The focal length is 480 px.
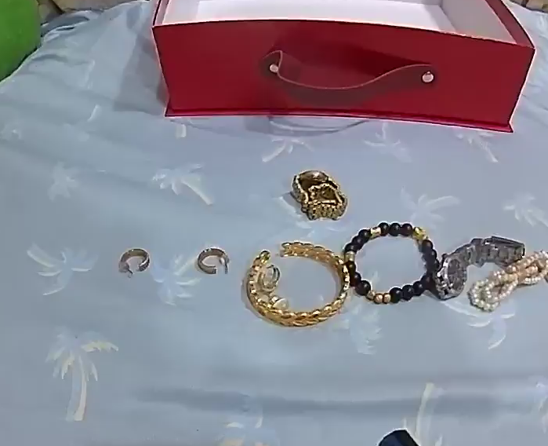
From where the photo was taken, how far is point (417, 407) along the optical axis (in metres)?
0.224

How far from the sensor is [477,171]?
375 mm

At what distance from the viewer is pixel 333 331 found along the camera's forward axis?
0.842 feet

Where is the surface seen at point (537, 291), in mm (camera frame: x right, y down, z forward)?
(176, 37, 283)

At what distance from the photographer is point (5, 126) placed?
0.424m

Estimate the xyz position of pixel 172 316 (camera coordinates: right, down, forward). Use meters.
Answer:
(-0.056, 0.052, 0.261)

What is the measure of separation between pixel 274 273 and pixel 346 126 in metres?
0.186

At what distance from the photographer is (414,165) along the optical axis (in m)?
0.375

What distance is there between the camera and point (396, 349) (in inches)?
9.82

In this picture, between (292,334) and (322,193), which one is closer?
(292,334)

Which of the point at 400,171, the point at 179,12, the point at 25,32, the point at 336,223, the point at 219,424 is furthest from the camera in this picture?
the point at 25,32

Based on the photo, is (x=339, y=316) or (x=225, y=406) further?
(x=339, y=316)

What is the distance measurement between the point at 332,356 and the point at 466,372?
0.252ft

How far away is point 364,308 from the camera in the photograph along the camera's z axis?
0.270 m

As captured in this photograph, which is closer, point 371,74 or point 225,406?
point 225,406

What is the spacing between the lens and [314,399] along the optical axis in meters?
0.227

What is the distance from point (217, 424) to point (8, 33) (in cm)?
54.1

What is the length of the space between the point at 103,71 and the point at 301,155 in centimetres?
24.7

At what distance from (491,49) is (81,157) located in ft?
1.168

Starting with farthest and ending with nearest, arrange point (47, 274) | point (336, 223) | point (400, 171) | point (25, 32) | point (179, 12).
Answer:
1. point (25, 32)
2. point (179, 12)
3. point (400, 171)
4. point (336, 223)
5. point (47, 274)

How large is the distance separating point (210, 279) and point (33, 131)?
25.8 centimetres

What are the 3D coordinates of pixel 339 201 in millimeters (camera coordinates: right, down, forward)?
(44, -15, 323)

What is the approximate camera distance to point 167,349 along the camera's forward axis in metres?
0.245
